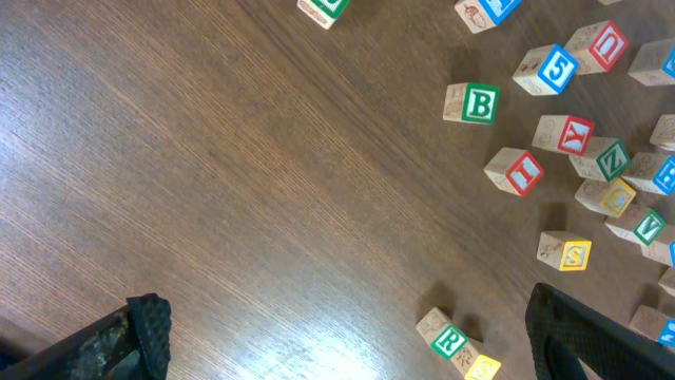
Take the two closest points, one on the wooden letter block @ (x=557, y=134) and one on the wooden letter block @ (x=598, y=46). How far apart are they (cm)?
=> 4.0
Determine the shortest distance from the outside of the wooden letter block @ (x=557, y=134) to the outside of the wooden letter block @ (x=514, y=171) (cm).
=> 1.9
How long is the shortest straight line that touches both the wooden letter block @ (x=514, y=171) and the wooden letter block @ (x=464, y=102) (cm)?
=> 3.9
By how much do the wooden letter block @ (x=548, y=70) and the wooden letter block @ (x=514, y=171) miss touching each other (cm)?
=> 4.9
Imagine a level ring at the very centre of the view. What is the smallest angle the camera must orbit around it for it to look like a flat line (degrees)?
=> 73
